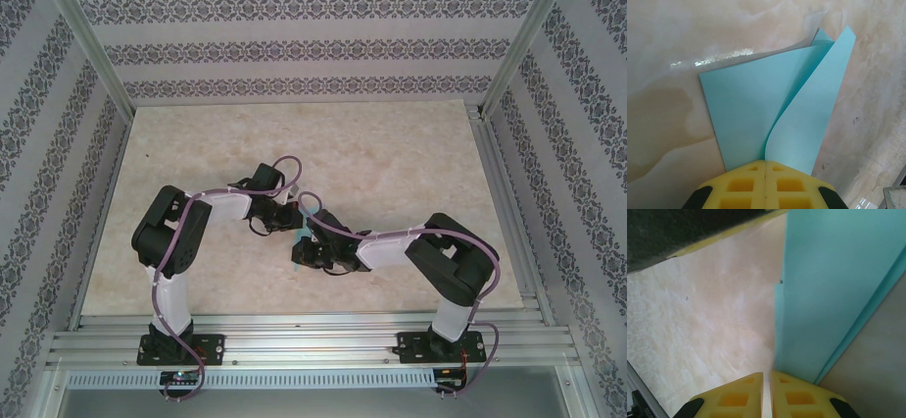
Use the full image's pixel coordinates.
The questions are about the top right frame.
> What is the Euclidean distance from the gripper fingertips to the paper at (753,117) (cm)?
3.1 cm
